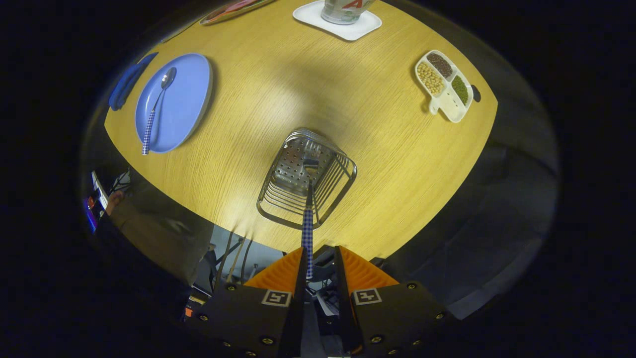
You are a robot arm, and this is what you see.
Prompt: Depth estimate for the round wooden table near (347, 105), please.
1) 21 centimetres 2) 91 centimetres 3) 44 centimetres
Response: 1)

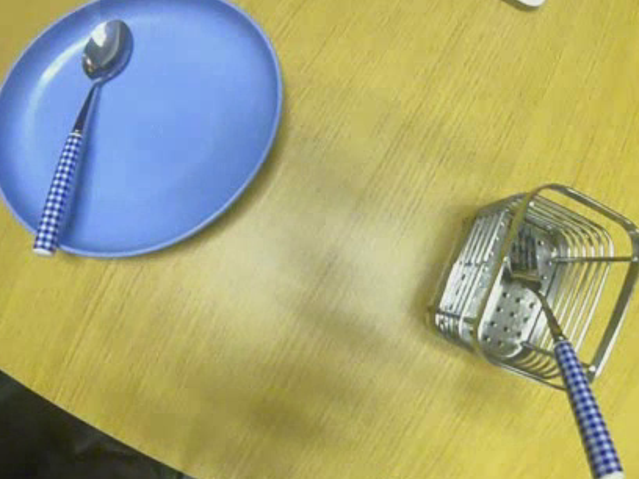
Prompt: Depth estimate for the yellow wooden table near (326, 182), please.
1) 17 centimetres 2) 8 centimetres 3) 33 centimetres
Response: 3)

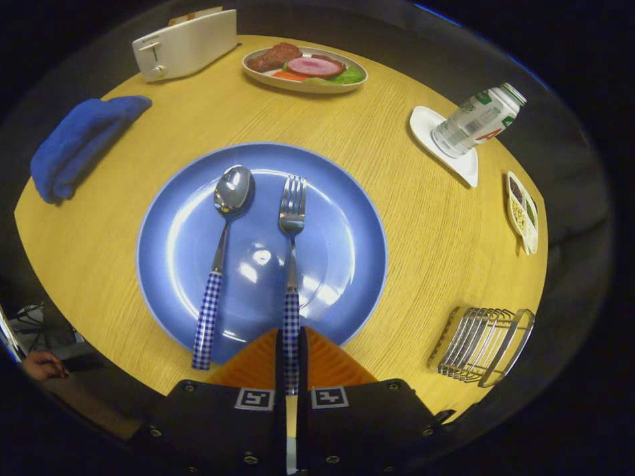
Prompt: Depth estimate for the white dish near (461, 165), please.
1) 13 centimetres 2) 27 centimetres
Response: 2)

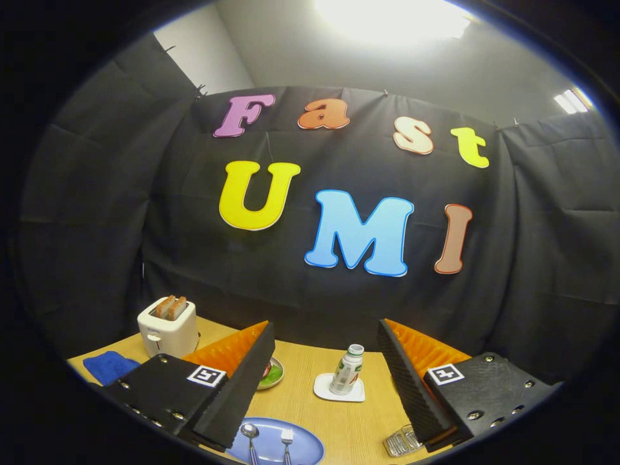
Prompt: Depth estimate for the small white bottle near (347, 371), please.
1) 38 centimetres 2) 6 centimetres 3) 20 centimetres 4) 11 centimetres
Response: 1)

